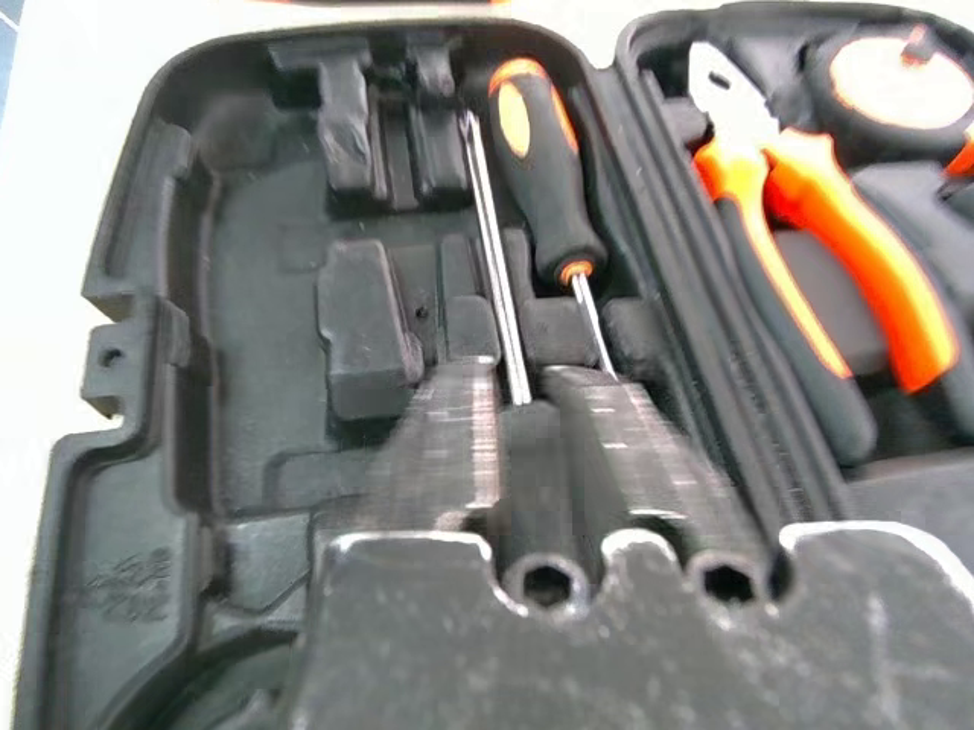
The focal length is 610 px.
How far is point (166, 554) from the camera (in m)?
0.118
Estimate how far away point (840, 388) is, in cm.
13.9
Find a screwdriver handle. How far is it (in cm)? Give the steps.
Location: (536, 140)
Opposite edges: (508, 183), (579, 160)
Apparent size = √((579 − 508)² + (183 − 160)²) = 75 px
Real size ≈ 2.2 cm
Depth = focal length × real size ÷ apparent size = 610 × 2.2 ÷ 75 = 17.9 cm
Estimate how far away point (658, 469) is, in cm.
7.8
